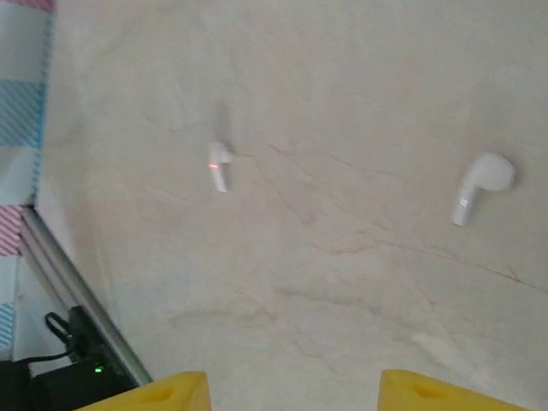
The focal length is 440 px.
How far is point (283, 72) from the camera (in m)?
0.254
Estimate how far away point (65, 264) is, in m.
0.525
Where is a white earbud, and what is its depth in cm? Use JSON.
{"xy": [491, 174], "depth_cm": 17.2}
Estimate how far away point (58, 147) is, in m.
0.504
